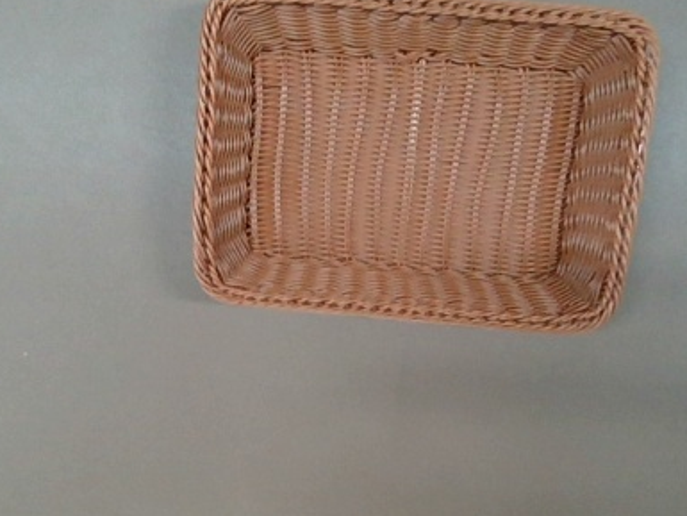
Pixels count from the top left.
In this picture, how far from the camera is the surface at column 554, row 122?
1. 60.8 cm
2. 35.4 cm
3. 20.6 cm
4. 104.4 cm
1
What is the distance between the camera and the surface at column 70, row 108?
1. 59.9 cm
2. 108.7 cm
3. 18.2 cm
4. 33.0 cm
1
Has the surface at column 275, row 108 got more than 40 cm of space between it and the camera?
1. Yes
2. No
1
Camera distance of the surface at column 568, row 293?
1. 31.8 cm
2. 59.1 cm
2
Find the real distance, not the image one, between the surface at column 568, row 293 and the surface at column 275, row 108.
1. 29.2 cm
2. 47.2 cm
1
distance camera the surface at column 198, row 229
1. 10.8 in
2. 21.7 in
2
